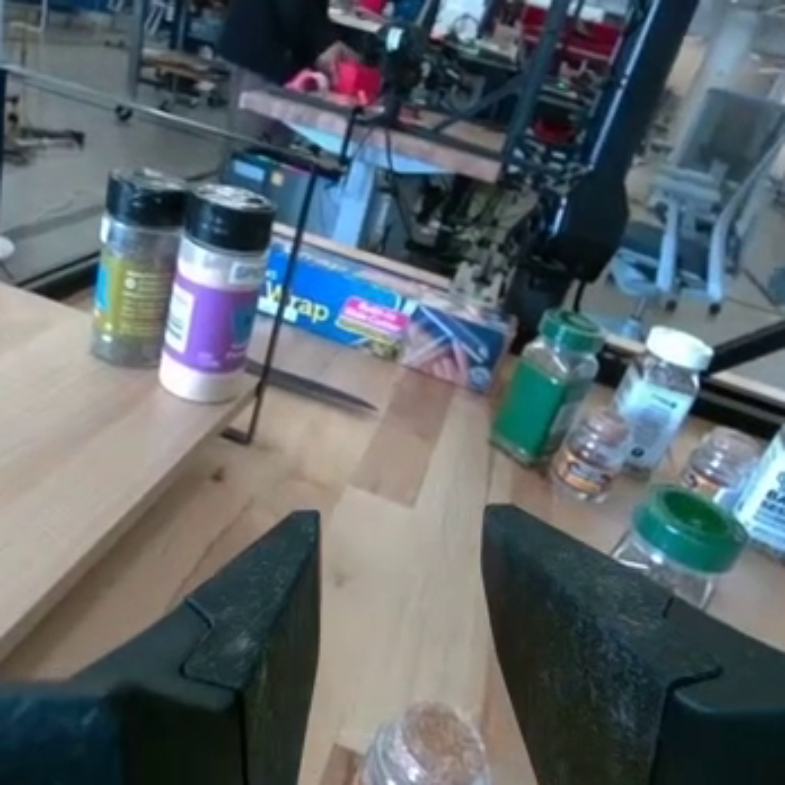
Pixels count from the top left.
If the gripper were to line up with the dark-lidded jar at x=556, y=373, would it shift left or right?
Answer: right
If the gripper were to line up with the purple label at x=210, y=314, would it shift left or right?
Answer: left
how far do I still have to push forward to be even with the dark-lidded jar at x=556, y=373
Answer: approximately 0.378 meters
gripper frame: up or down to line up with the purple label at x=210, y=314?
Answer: down
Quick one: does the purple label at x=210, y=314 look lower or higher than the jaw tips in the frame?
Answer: higher
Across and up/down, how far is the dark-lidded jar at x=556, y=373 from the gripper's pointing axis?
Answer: right: 0.143 meters; down: 0.088 meters
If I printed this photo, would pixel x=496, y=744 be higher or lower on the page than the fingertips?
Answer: lower
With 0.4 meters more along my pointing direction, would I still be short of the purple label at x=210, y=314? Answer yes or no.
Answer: no
